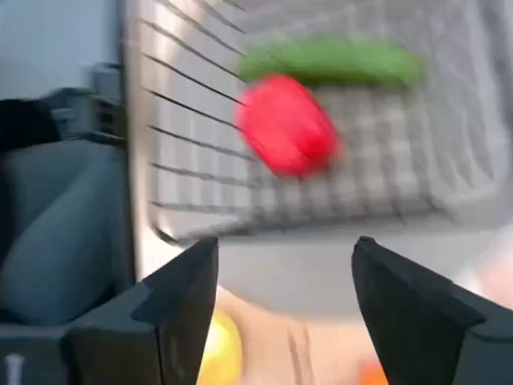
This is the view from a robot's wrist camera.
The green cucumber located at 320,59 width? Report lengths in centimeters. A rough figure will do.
4 centimeters
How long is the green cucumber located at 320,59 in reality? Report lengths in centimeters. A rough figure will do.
16 centimeters
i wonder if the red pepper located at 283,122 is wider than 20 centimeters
nope
